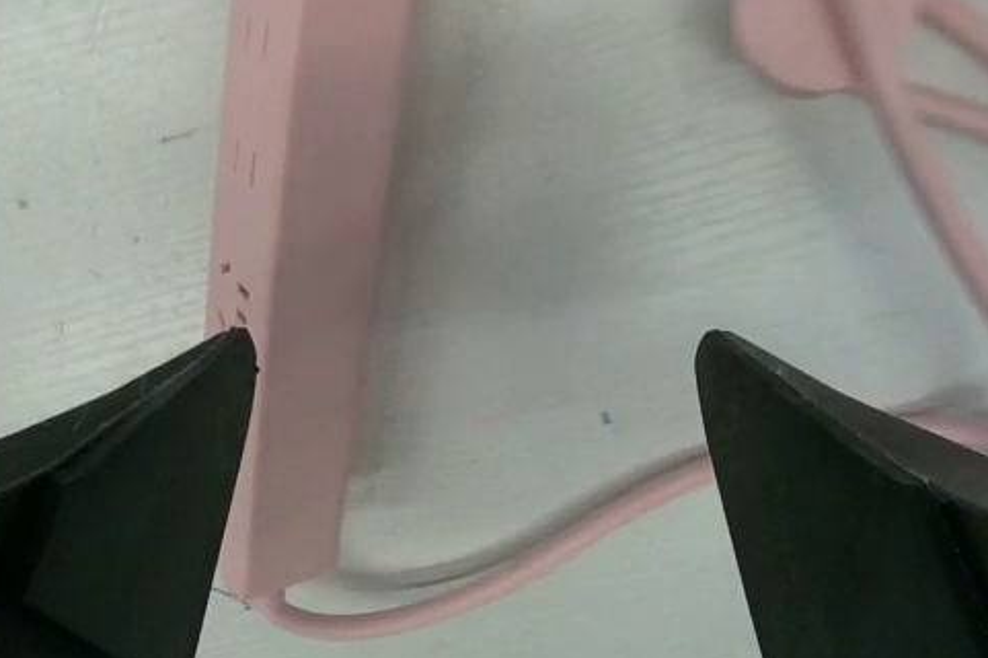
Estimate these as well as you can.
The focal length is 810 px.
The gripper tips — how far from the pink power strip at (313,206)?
6.2 cm.

